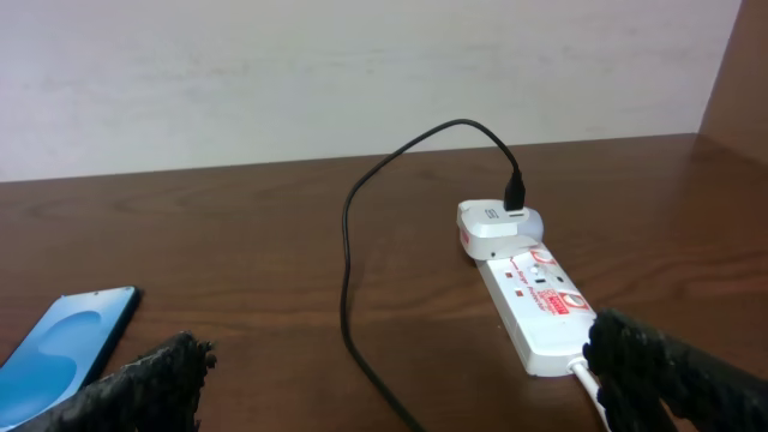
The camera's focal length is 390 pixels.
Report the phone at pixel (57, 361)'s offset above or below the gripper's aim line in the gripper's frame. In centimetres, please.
Move 15.0 centimeters down.

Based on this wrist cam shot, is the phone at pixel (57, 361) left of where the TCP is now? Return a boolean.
true

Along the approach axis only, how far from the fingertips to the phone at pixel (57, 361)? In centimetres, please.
14.4 centimeters.

